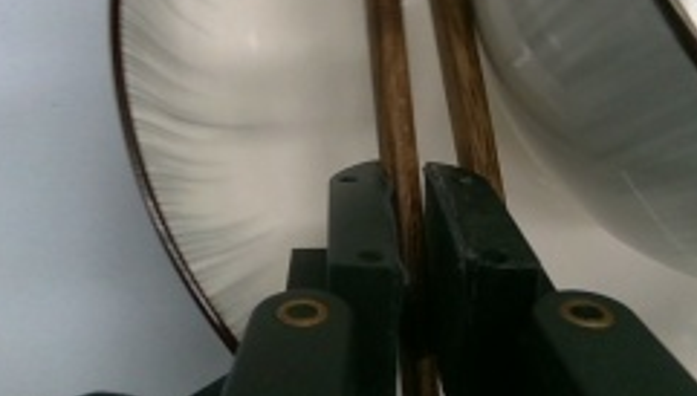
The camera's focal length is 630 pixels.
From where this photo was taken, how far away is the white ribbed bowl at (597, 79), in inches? Around 3 inches.
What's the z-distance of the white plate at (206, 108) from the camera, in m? Around 0.12 meters.
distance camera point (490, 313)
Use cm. Around 8 centimeters.
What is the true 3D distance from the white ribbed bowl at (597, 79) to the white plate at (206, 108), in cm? Around 7 centimeters.
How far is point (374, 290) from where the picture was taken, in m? Around 0.08 meters.
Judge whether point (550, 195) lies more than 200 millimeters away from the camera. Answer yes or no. No.
